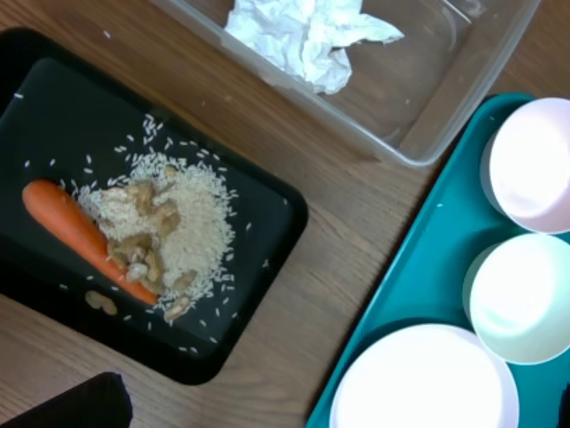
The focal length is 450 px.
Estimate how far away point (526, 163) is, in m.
0.430
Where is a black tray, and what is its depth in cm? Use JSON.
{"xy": [4, 133], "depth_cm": 36.7}
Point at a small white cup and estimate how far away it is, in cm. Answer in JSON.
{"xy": [528, 280], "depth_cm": 43.8}
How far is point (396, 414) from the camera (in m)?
0.442
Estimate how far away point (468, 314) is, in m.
0.415
